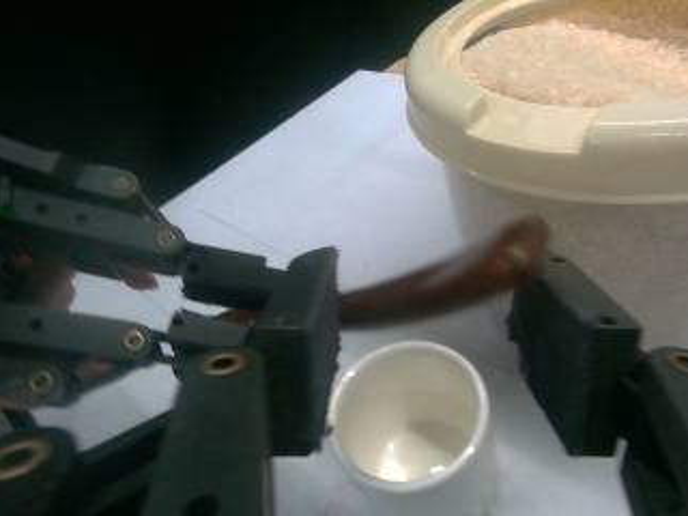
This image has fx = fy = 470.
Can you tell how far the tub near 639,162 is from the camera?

approx. 5.2 in

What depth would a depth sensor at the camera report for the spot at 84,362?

approx. 5.1 in

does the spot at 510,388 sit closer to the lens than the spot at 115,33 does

yes

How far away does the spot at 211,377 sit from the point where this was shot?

approx. 2.8 in

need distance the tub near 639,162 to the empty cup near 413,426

approx. 6.3 in

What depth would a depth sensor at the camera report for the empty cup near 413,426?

approx. 9.1 in

